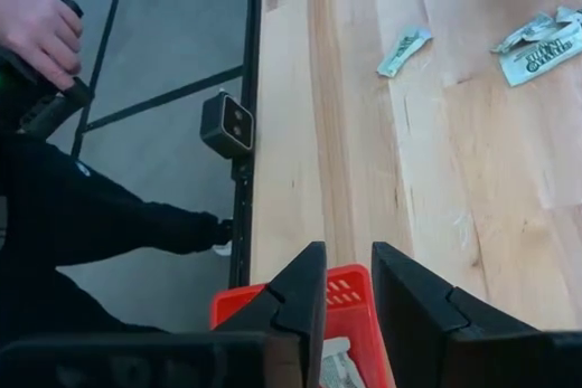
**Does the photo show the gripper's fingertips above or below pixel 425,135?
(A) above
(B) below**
B

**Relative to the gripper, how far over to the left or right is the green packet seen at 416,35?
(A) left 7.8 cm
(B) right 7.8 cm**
B

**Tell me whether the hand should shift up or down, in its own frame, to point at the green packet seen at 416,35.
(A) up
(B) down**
A

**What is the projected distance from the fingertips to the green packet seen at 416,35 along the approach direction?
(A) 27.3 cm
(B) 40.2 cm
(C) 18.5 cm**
A

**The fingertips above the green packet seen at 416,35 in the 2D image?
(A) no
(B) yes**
A

